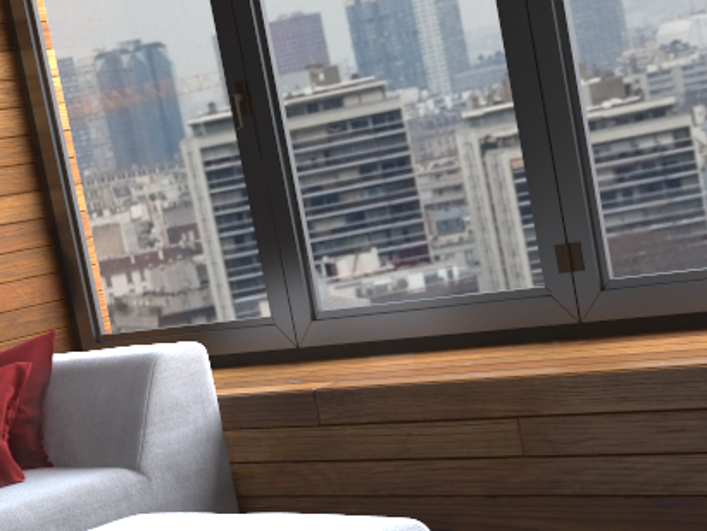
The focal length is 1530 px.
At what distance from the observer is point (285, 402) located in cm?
375

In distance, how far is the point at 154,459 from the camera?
3686 mm

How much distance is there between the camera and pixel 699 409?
3001 millimetres

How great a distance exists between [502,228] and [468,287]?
196mm

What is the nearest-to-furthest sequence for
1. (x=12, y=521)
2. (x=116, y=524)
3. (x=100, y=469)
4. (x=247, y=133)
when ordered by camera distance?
(x=116, y=524) < (x=12, y=521) < (x=100, y=469) < (x=247, y=133)

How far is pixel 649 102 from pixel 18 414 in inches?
69.0

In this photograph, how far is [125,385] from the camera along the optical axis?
3.76m

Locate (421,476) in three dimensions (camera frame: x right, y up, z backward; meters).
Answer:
(0.16, -0.49, -3.50)

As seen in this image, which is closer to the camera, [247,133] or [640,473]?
[640,473]

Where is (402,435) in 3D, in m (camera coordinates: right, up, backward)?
(0.11, -0.39, -3.52)

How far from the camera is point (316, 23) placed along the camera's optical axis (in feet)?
13.5

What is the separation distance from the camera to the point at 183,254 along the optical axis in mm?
4609

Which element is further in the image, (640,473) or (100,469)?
(100,469)

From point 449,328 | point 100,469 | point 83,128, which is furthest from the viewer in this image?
point 83,128

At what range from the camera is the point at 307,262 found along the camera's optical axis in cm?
427

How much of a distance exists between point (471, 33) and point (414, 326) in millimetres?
782

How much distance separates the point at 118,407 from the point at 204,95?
109 cm

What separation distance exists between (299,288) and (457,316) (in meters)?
0.55

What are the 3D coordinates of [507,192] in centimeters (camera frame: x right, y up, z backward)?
(38, 18, -379)

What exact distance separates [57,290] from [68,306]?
61mm

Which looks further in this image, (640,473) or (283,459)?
(283,459)

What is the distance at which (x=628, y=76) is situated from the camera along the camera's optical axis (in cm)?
352

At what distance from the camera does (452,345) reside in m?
3.97
